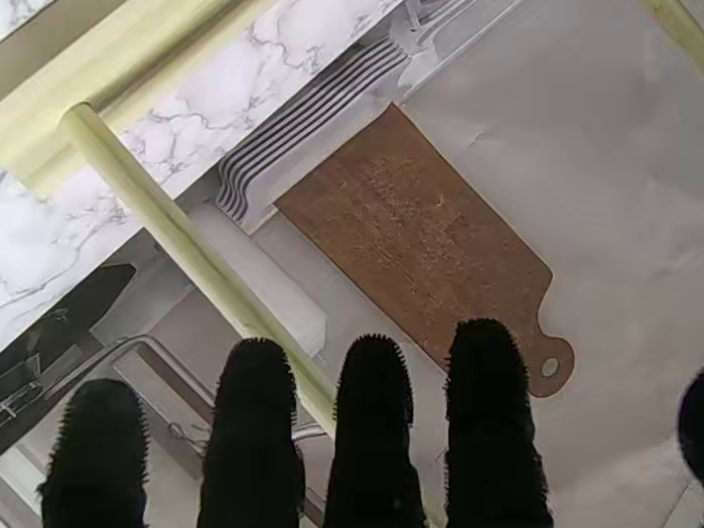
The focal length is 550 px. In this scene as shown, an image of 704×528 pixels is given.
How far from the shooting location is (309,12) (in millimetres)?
381

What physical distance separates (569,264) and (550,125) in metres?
0.157

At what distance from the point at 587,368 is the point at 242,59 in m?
0.411

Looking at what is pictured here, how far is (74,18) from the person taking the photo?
0.638 feet

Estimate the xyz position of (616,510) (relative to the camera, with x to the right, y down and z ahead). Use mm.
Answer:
(245, 228, 484)

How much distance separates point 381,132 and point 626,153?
287 millimetres

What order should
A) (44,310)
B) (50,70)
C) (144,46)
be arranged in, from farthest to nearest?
(44,310) > (144,46) > (50,70)

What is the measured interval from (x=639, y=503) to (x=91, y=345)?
50.8cm

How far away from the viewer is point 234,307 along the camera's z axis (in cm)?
22.1

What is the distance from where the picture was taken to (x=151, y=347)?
1.491ft

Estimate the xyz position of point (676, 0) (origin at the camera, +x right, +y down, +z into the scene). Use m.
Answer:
(0.170, -0.137, 0.289)

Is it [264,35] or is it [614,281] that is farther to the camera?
[614,281]

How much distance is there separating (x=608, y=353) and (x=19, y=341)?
1.713 feet

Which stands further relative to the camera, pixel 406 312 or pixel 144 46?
pixel 406 312

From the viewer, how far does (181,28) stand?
9.36 inches

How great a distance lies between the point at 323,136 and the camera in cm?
51.4

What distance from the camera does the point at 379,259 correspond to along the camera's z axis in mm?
507

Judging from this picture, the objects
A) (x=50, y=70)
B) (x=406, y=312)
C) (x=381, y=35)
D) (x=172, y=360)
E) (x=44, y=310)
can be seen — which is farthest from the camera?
(x=381, y=35)

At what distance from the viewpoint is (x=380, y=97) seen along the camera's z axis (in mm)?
541

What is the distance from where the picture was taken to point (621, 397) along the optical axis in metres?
0.522

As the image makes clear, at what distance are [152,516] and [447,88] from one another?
0.482m

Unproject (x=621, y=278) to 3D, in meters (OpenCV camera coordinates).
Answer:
(0.281, 0.016, 0.561)
